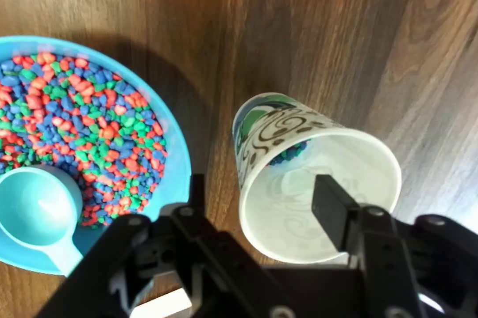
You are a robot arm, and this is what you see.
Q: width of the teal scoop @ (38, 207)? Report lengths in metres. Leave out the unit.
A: 0.063
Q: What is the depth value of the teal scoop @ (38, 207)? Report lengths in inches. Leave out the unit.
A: 9.8
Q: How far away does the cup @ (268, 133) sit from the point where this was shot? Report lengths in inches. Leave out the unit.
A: 7.3
